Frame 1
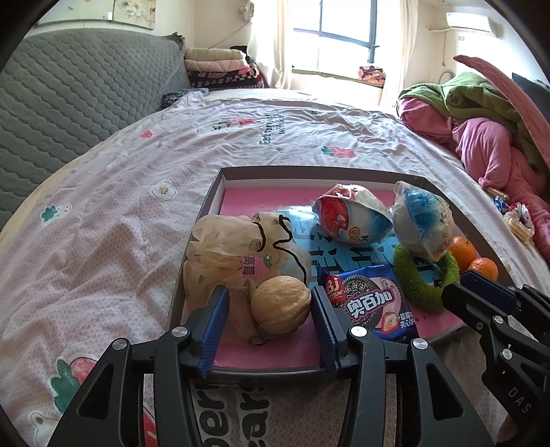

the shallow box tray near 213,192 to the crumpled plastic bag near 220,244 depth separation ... 0.094 metres
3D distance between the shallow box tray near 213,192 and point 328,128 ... 0.409 metres
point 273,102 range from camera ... 0.689 metres
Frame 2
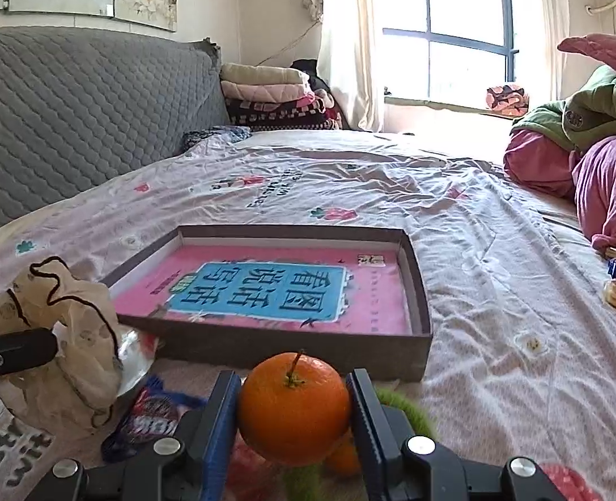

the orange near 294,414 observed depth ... 0.092 metres
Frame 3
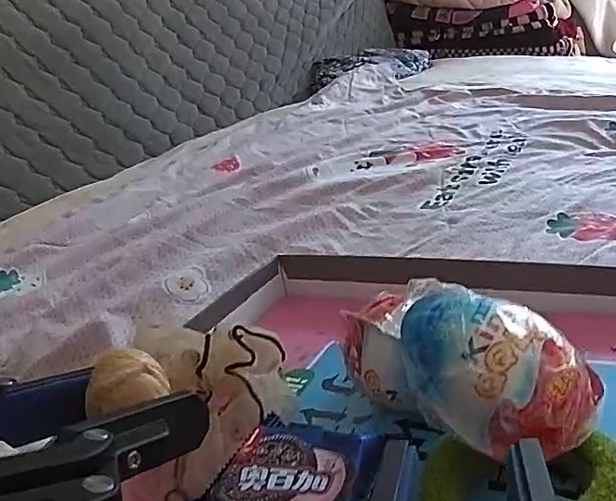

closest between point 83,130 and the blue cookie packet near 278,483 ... The blue cookie packet near 278,483
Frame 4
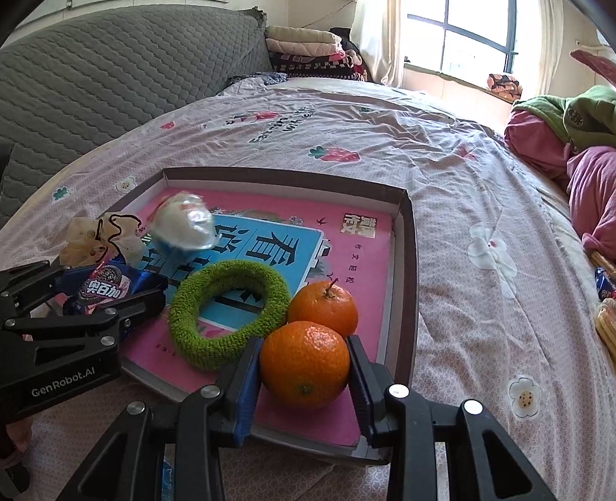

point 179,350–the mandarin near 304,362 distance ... 0.077 metres
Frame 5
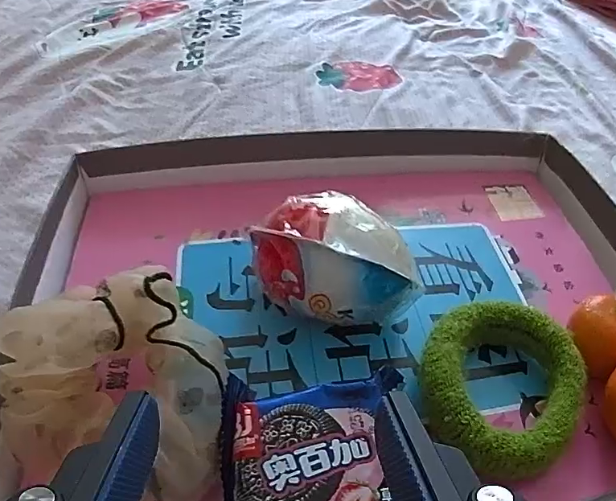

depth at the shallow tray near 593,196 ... 0.261 metres
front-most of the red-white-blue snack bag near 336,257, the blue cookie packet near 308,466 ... The blue cookie packet
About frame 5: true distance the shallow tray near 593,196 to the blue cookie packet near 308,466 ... 0.230 metres
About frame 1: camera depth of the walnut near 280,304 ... 0.099 metres
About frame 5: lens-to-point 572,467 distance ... 0.164 metres
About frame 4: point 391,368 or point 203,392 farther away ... Point 391,368
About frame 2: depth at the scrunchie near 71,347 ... 0.129 metres
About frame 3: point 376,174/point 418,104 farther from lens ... Point 418,104
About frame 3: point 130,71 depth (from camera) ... 0.954 metres
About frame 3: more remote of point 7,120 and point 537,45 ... Point 537,45
